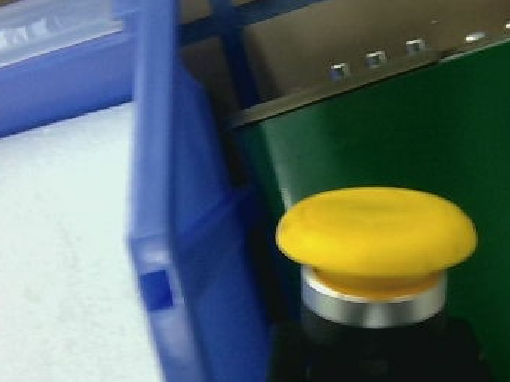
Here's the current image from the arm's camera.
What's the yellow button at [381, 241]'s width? From the image, the width of the yellow button at [381, 241] is estimated at 4.3 centimeters.
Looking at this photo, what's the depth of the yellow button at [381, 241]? Along the camera's viewing axis, the yellow button at [381, 241] is 13.9 centimeters out.
